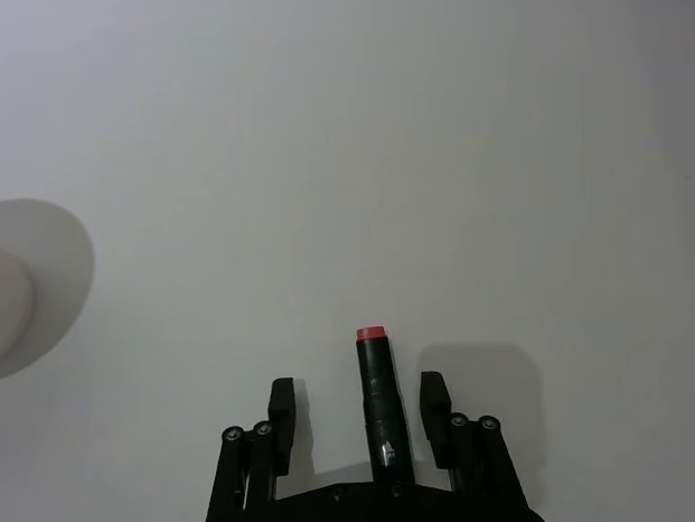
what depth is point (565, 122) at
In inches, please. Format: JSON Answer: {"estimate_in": 9.7}
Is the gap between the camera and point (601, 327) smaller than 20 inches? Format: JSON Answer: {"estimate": true}
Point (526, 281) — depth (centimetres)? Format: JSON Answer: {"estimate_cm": 21.3}
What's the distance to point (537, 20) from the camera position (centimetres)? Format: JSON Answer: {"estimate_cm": 27.4}
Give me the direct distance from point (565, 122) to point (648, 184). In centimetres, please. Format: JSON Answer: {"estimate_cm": 5.4}
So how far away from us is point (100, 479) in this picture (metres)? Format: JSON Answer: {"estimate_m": 0.183}
